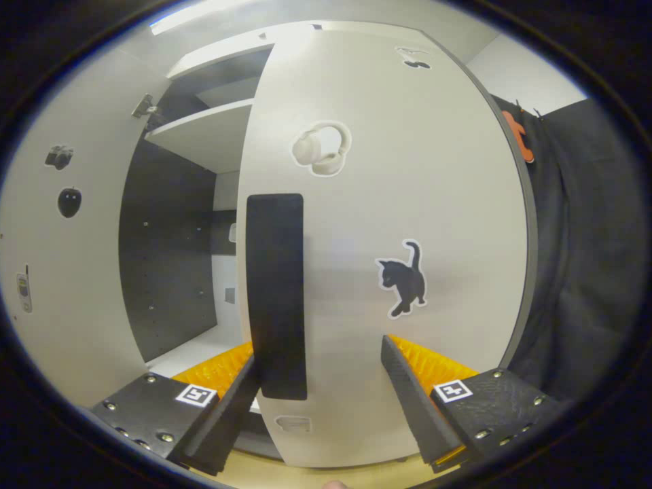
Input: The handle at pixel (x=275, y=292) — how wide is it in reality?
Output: I'd put it at 3.2 centimetres.
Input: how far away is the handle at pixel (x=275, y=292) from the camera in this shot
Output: 11.7 centimetres.
